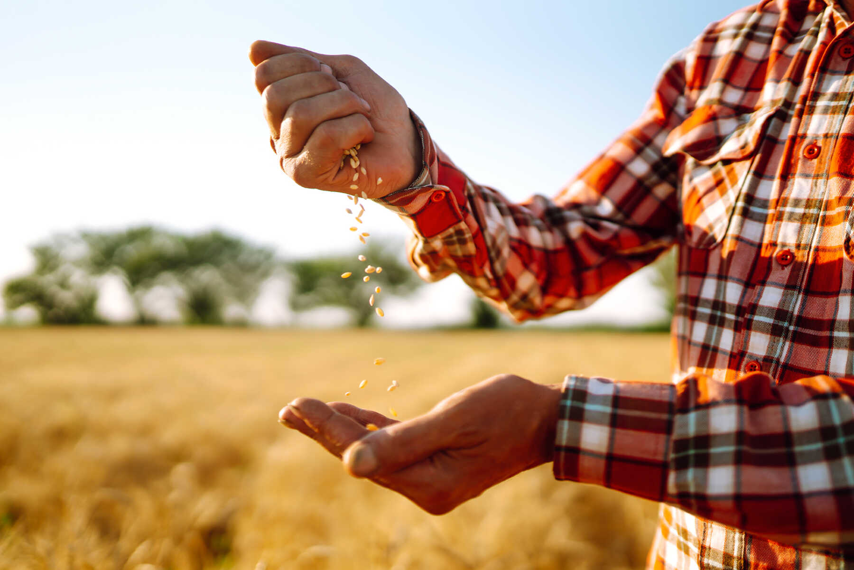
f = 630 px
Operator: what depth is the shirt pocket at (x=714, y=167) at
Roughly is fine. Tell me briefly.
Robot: Roughly 22 in from the viewpoint.
